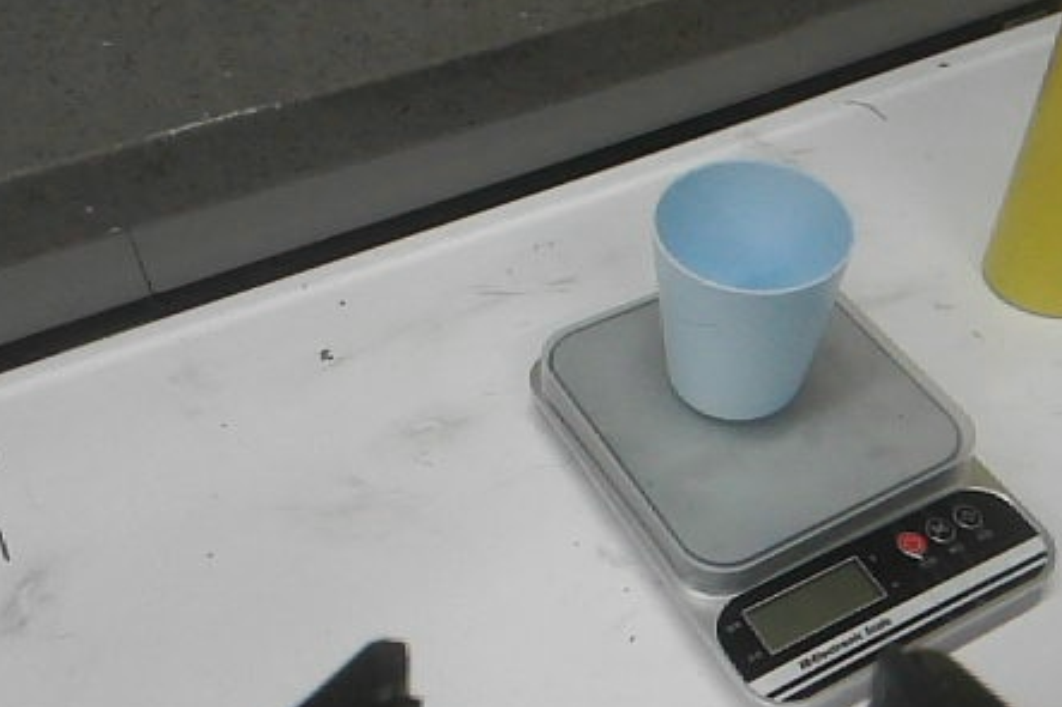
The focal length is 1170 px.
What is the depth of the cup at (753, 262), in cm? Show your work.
Physical size ≈ 10.0 cm
Opposite edges: (753, 161), (753, 418)
Size in the image = 418 - 161 = 257 px
Depth = focal length * physical size / size in the image = 1170 * 10.0 / 257 = 45.5 cm
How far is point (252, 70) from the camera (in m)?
0.528
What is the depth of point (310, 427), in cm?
51.9
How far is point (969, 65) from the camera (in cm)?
73.2
